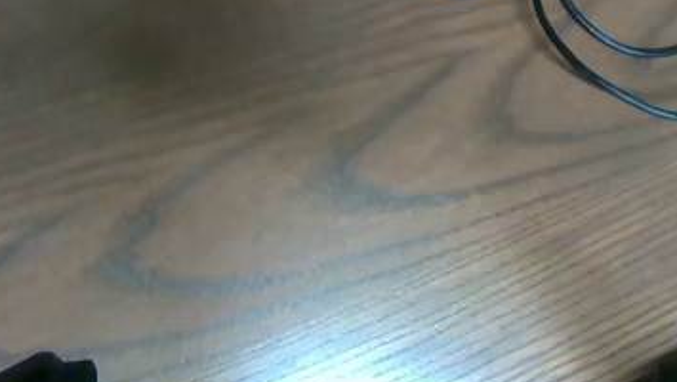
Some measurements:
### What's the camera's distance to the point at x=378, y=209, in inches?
12.6

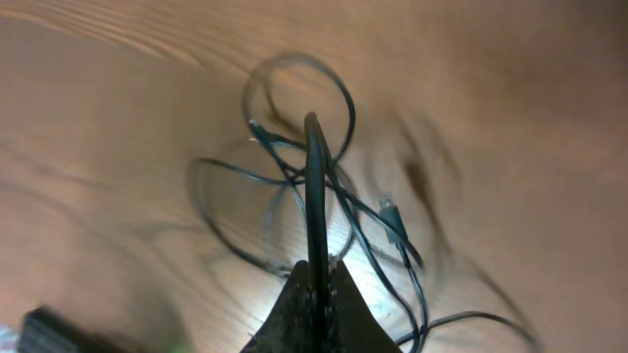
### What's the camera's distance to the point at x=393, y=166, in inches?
12.0

